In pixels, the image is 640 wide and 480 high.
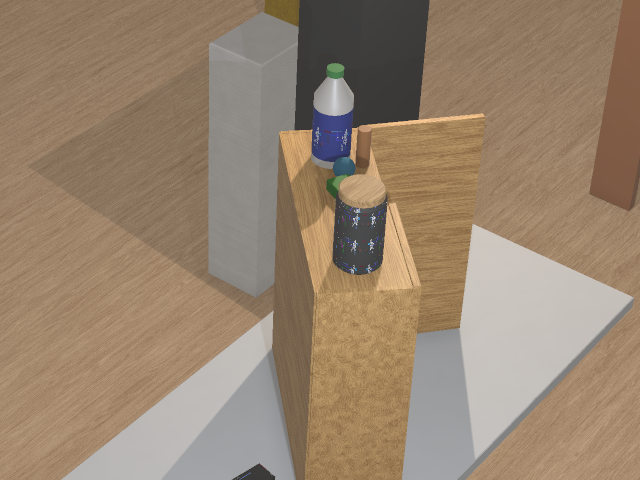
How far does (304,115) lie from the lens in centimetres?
417.7

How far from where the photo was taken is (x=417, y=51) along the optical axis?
4199 mm

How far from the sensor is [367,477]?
288.1cm

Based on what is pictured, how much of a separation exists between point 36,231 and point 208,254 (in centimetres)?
53.5

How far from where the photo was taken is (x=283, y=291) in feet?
9.972

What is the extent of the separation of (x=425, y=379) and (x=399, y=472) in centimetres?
37.2

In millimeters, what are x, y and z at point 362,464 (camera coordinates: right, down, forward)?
(74, 392, 2860)

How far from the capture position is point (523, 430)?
14.367ft

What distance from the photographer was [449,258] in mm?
3237

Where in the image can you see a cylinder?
[363,146]

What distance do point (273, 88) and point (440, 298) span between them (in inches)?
49.88

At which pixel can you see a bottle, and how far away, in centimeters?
[332, 119], 282.8 centimeters

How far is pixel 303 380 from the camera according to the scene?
9.229 ft

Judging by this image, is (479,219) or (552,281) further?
(479,219)

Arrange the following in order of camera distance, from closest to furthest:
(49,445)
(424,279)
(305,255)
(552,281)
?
(305,255) < (424,279) < (552,281) < (49,445)

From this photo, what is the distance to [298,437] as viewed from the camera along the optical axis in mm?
2928

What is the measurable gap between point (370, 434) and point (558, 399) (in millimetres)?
1761

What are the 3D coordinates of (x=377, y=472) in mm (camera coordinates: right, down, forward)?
(101, 409, 2877)

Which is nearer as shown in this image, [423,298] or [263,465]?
[263,465]
